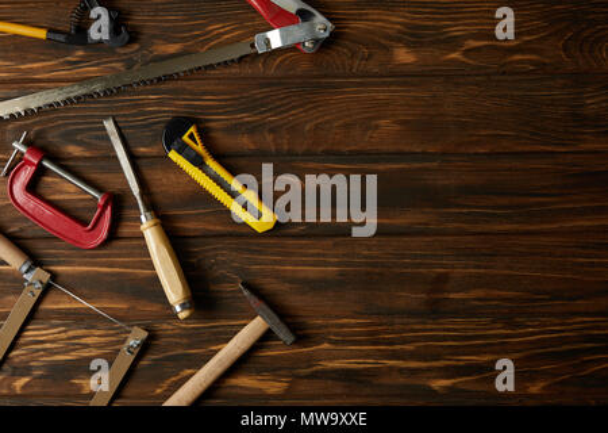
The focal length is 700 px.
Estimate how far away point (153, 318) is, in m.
0.855
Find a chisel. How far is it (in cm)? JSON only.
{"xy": [154, 236], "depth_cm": 82.4}
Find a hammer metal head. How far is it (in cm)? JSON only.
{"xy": [268, 315], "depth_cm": 83.4}
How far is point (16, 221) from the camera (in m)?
0.855
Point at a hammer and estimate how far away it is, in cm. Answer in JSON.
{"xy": [233, 351], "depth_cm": 83.6}
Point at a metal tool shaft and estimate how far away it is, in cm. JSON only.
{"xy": [62, 173], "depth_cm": 83.4}
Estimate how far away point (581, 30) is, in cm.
83.8
